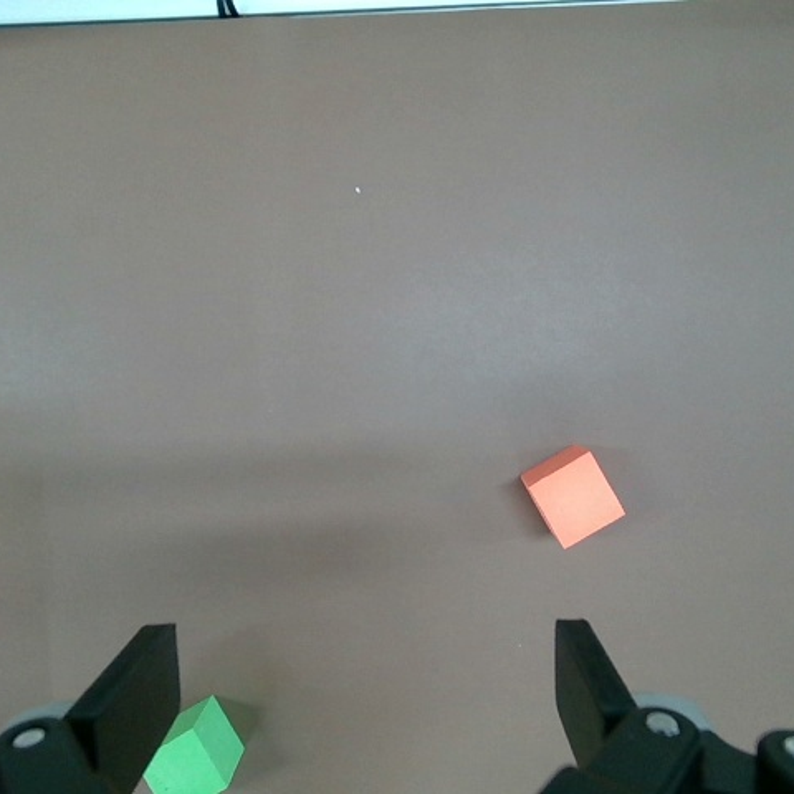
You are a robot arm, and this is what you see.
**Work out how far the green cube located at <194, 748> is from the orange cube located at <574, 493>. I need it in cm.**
Around 39.5 cm, point to point.

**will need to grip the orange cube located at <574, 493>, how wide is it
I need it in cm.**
6.3 cm

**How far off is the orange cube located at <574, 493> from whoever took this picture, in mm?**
Depth: 539 mm.

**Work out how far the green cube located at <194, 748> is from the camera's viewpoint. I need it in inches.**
About 21.7 in.

